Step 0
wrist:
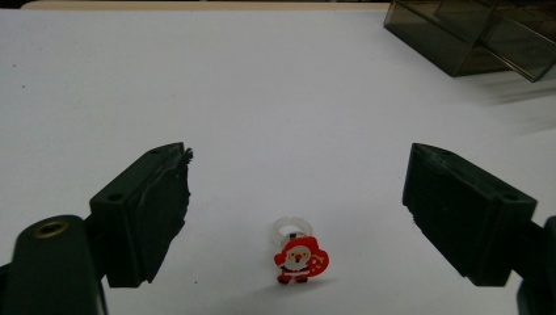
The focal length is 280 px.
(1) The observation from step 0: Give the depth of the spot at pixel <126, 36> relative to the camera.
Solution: Roughly 277 mm.
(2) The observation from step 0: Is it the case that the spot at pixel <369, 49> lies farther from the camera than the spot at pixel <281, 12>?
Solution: No.
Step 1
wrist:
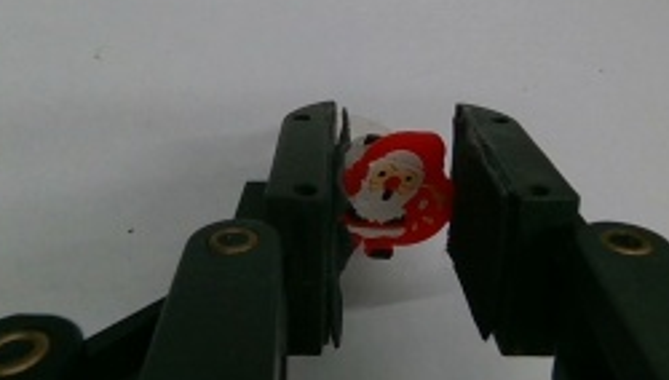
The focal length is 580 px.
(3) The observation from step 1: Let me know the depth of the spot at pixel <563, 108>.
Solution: Roughly 158 mm.
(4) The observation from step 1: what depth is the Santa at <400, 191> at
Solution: Roughly 101 mm.
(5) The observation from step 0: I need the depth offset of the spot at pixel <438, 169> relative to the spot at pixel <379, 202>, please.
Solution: Roughly -86 mm.
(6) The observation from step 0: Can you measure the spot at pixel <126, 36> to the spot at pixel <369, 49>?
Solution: Roughly 259 mm.
